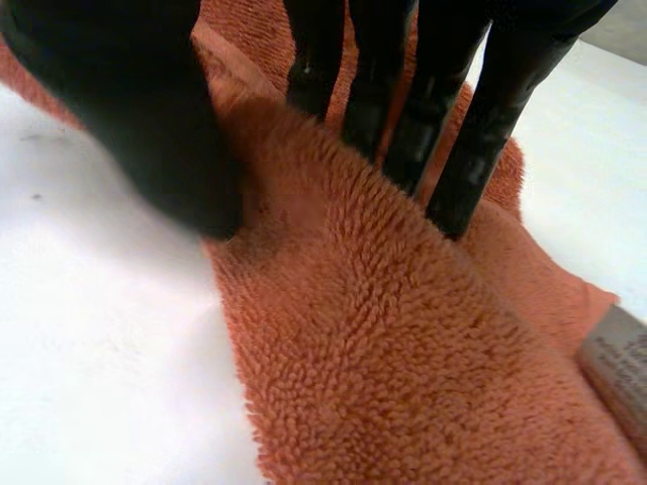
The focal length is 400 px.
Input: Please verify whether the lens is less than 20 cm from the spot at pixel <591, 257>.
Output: no
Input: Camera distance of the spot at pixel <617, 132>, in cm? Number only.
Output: 40.5
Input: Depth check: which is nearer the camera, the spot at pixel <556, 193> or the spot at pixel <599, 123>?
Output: spot at pixel <556, 193>
